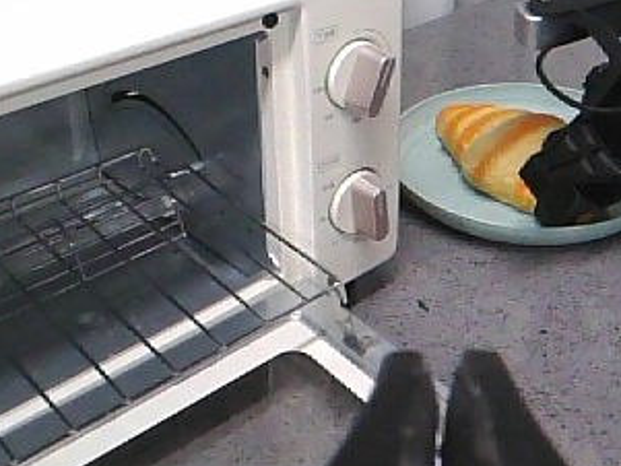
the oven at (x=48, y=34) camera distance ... 408 mm
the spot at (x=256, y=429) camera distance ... 508 mm
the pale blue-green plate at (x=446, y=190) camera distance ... 665 mm
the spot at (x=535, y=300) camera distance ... 579 mm
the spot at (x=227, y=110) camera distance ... 526 mm
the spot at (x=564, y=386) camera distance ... 521 mm
